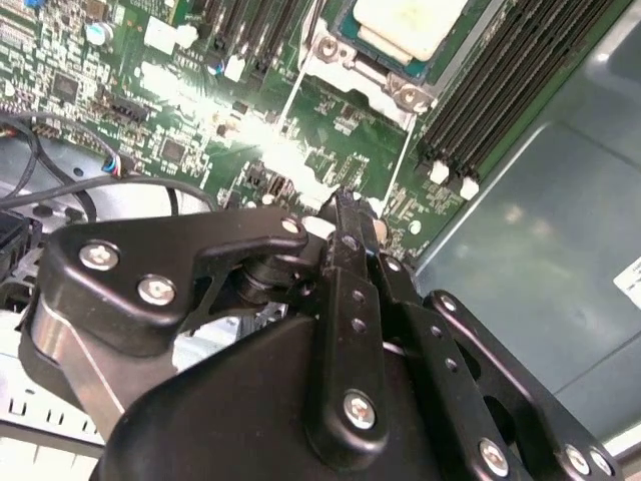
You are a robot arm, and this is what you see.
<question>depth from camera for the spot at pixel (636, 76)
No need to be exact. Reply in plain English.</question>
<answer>The estimated depth of the spot at pixel (636, 76) from the camera is 7 in.</answer>
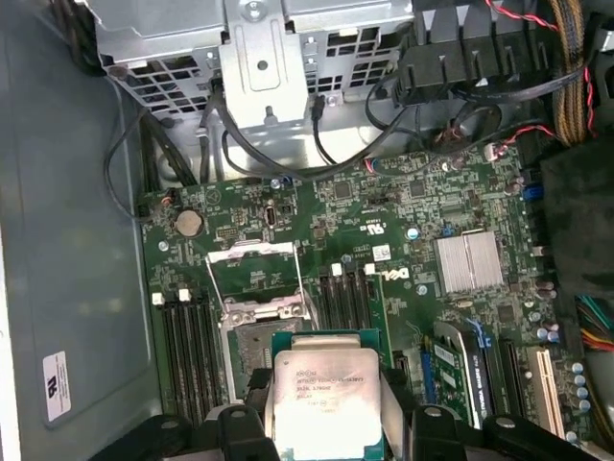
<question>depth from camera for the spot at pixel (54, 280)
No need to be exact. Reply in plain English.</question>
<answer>The estimated depth of the spot at pixel (54, 280) from the camera is 8 in.</answer>
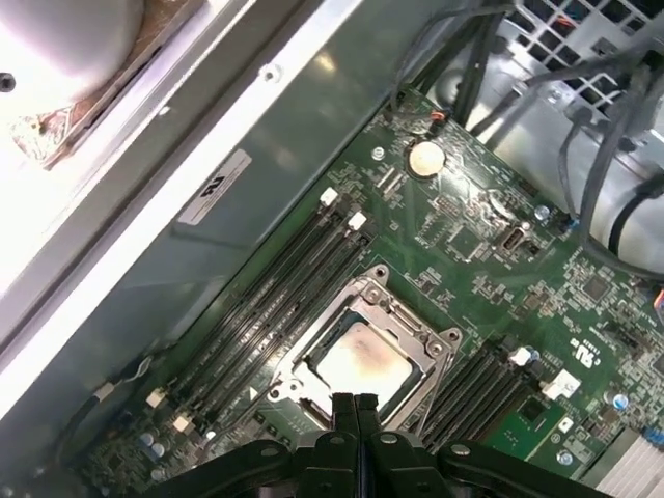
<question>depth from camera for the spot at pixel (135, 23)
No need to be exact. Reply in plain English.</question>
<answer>The estimated depth of the spot at pixel (135, 23) from the camera is 10 in.</answer>
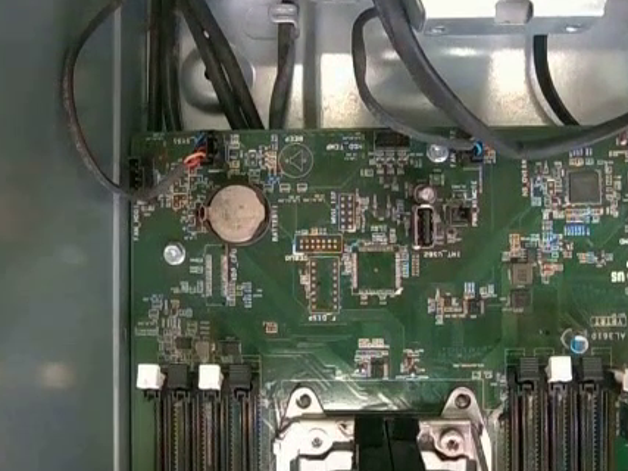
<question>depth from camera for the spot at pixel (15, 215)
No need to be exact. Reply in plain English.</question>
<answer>The estimated depth of the spot at pixel (15, 215) from the camera is 6 in.</answer>
